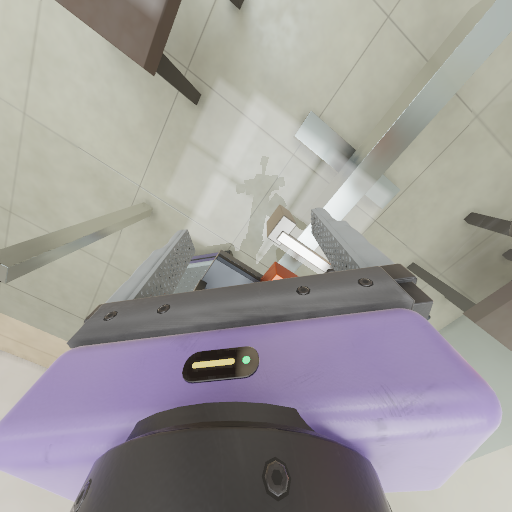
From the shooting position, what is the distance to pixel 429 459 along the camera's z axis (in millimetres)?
42

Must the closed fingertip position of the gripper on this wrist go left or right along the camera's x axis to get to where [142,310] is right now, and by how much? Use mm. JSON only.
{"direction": "left", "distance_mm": 37}

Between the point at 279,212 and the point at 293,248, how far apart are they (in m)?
0.060

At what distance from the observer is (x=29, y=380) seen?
169.8 cm

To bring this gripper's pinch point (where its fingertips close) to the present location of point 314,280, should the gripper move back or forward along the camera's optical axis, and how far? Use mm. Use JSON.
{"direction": "back", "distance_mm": 112}

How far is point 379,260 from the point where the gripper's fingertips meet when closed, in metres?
0.113

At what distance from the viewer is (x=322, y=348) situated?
49 millimetres

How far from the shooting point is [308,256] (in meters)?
0.290

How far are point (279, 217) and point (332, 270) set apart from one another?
10.6 centimetres

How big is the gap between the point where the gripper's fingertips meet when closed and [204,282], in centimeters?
27.0

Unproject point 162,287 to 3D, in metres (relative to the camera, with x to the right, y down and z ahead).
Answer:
(-0.059, 0.020, 0.127)

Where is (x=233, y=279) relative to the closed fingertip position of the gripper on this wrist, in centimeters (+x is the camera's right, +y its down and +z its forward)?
(-4.2, 7.2, 23.7)

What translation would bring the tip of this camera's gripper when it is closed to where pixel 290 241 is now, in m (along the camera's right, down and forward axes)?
(0.054, 0.002, 0.097)

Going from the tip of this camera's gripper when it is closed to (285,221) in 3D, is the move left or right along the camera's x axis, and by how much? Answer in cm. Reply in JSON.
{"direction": "right", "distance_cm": 4.6}

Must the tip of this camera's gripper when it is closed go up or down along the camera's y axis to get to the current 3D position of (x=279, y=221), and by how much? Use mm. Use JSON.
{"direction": "up", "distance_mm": 25}

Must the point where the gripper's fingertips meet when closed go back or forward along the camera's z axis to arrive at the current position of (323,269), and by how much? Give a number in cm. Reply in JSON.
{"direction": "forward", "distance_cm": 11.4}

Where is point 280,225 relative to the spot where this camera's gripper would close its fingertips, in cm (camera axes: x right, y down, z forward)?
(3.9, -1.9, 9.2)

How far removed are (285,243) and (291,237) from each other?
12mm

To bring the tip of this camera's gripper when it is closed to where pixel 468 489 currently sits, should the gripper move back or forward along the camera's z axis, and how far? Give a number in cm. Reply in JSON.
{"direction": "forward", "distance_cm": 81.8}

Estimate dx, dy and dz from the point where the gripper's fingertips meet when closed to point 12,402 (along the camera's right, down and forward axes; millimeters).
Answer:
(-1890, 1163, 1377)
